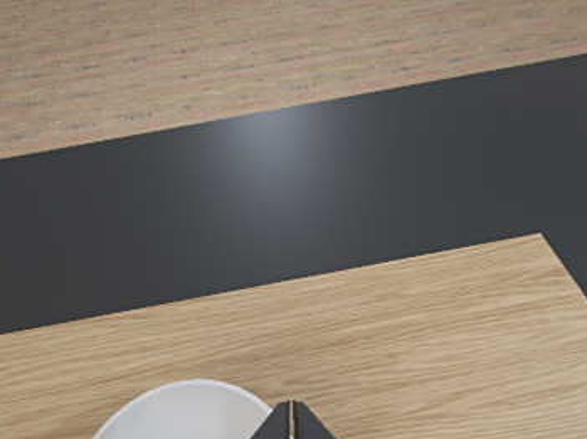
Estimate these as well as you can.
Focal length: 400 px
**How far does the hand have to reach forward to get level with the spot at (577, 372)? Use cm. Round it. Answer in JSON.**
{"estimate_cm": 12}

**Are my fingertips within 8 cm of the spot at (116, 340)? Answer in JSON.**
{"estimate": false}

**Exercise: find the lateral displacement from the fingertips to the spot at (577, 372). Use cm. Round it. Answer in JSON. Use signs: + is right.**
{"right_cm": 19}

